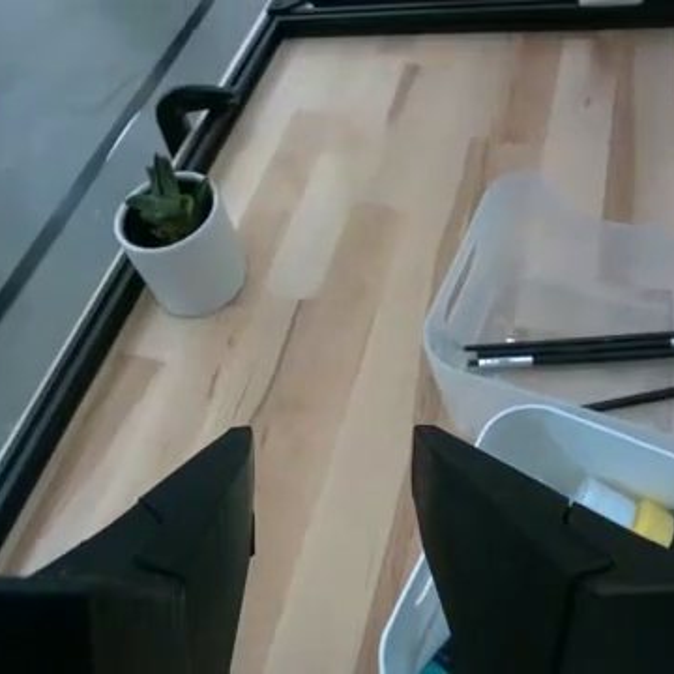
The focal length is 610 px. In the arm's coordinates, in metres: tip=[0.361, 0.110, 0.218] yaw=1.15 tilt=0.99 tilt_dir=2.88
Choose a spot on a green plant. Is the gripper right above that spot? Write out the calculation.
Green plant: pixel (178, 231)
Going straight down, the gripper lands at: (403, 620)
Gap right in the image ≈ -0.117 m
Gap up in the image ≈ 0.244 m
Image right, in the arm's axes = (cos(yaw), sin(yaw)) = (cos(1.15), sin(1.15)) = (0.408, 0.913)
Image up, in the arm's axes = (-sin(yaw), cos(yaw)) = (-0.913, 0.408)
Move = gap right × image right + gap up × image up = -0.117 × (0.408, 0.913) + 0.244 × (-0.913, 0.408) = (-0.271, -0.007) m
New position = tip + move = (0.361, 0.110) + (-0.271, -0.007) = (0.090, 0.103) m
Length of the move = √((-0.271)² + (-0.007)²) = 0.271 m
Lined up (within 0.02 m)? 0.271 ≥ 0.02, so no
